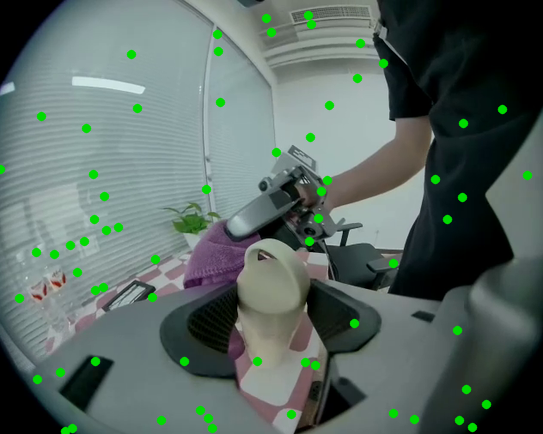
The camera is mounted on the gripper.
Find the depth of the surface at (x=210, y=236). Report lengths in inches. approximately 4.5 in
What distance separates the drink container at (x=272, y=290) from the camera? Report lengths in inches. approximately 3.8 in
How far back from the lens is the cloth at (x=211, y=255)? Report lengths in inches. approximately 4.0 in
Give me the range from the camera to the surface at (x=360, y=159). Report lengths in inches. approximately 52.7 in
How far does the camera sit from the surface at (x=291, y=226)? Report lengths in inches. approximately 7.7 in
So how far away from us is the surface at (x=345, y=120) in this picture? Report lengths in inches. approximately 49.7 in
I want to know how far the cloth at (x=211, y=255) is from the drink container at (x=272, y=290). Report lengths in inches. approximately 2.3 in
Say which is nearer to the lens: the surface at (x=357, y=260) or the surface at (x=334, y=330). the surface at (x=334, y=330)
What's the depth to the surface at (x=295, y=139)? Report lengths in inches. approximately 59.3 in
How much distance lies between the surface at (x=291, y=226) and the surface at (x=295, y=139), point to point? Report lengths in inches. approximately 66.1 in
